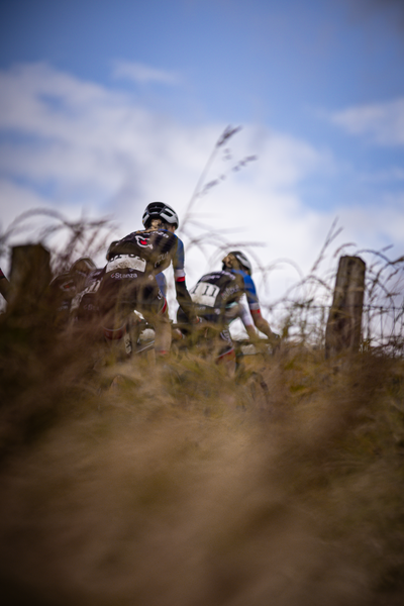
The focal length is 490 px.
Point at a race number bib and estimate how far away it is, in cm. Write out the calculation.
Position in the image: (126, 263)
Opposite edges: (107, 264), (144, 263)
Size in pixels = sqrt((144 - 107)**2 + (264 - 263)**2) = 37 px
Actual size ~ 17.9 cm
Depth = focal length * actual size / size in pixels = 490 * 17.9 / 37 = 237.1 cm
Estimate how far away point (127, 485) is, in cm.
160.0
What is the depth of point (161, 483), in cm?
163.9
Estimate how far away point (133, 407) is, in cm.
186.5
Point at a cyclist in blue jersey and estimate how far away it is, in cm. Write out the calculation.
Position in the image: (141, 277)
Opposite edges: (121, 337), (160, 202)
Size in pixels = sqrt((160 - 121)**2 + (337 - 202)**2) = 141 px
Actual size ~ 65.6 cm
Depth = focal length * actual size / size in pixels = 490 * 65.6 / 141 = 228.0 cm
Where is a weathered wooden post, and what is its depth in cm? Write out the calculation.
Position in the image: (346, 308)
Opposite edges: (339, 352), (354, 257)
Size in pixels = sqrt((354 - 339)**2 + (352 - 257)**2) = 96 px
Actual size ~ 57.5 cm
Depth = focal length * actual size / size in pixels = 490 * 57.5 / 96 = 293.5 cm
